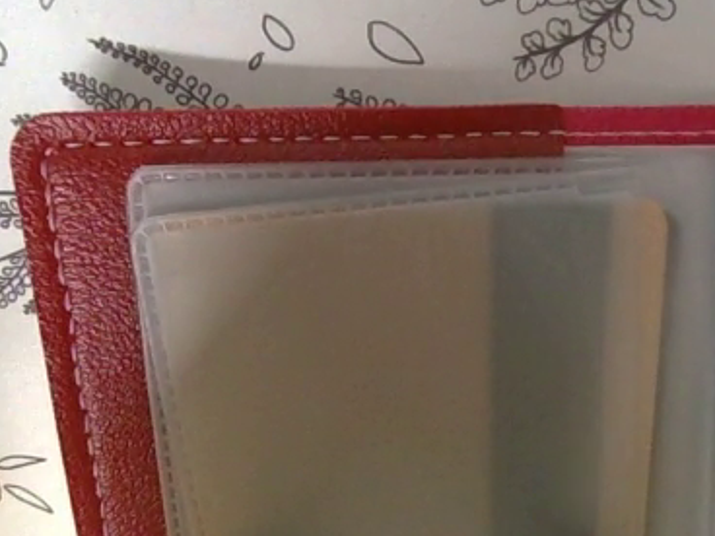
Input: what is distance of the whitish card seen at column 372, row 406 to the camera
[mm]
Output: 86 mm.
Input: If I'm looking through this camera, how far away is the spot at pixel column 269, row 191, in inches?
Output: 3.3 in.
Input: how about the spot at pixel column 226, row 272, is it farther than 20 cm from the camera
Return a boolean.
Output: False
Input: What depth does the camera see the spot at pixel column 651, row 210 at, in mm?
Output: 78 mm.
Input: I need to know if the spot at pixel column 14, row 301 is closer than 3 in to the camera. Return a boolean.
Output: False
